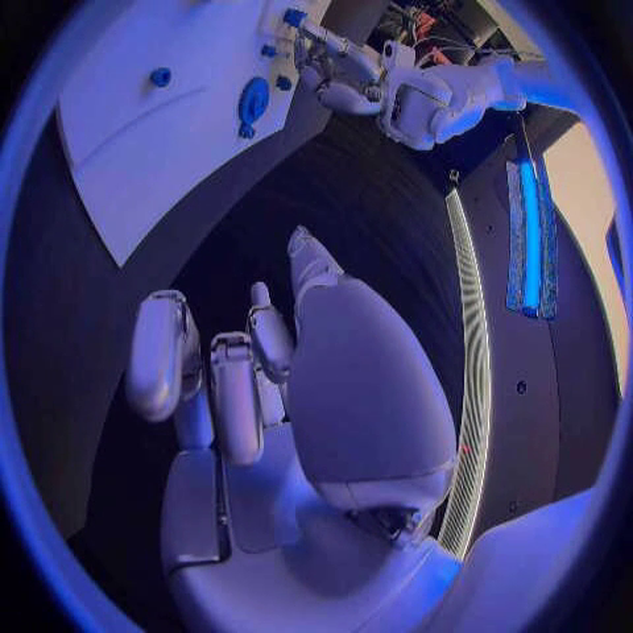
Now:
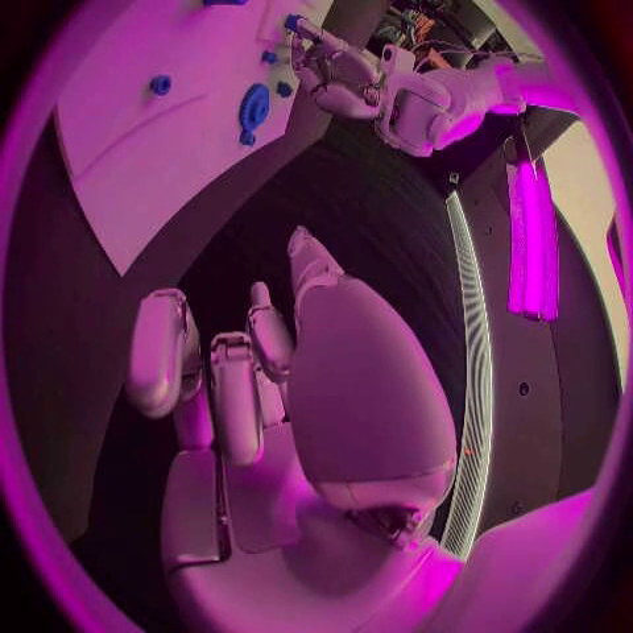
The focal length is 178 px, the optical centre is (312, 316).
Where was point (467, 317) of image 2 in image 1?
[466, 315]
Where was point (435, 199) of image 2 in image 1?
[435, 197]
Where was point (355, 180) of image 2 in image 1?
[355, 176]
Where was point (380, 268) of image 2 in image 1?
[379, 265]
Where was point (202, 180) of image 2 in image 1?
[201, 172]
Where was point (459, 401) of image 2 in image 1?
[458, 400]
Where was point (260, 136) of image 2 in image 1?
[259, 129]
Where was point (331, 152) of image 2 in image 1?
[331, 148]
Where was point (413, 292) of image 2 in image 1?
[412, 289]
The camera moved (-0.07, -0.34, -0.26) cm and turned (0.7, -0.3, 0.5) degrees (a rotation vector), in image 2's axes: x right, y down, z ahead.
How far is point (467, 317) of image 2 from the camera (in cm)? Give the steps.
In image 1: (466, 315)
Lens distortion: too large to triangulate
Depth by eye ≈ 123.7 cm
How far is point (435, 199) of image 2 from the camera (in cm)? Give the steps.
In image 1: (435, 197)
Lens distortion: too large to triangulate
Depth by eye ≈ 189.7 cm
